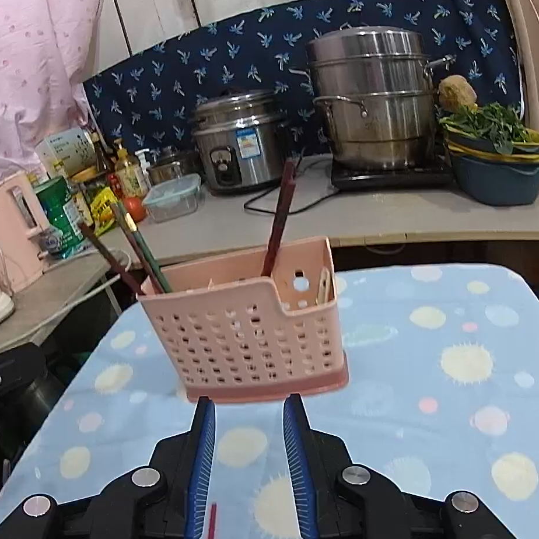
Prompt: After exchanging the two side halves of this picture, would the right half contain the part of the blue dotted cloth located at (467, 391)?
Response: no

Prompt: Which thirds line would the blue dotted cloth located at (467, 391) have to cross the centre of the frame to reach: right or left?
Response: left

